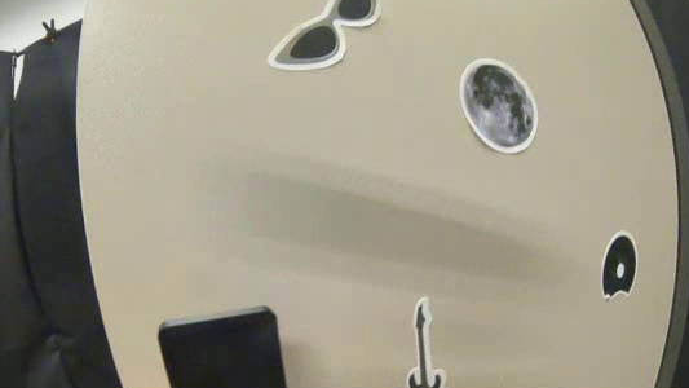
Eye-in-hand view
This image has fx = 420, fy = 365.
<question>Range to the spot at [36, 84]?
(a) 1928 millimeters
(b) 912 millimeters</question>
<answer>(b)</answer>
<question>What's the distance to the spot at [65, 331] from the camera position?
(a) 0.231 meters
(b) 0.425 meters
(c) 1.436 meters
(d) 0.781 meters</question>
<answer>(d)</answer>
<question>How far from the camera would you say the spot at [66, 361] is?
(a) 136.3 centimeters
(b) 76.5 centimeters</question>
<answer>(b)</answer>
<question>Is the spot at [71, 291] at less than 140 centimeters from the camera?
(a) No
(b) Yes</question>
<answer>(b)</answer>
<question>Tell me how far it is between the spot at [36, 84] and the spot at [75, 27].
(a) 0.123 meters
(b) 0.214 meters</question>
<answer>(b)</answer>
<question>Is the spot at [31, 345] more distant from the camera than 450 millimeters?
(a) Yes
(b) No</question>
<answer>(a)</answer>
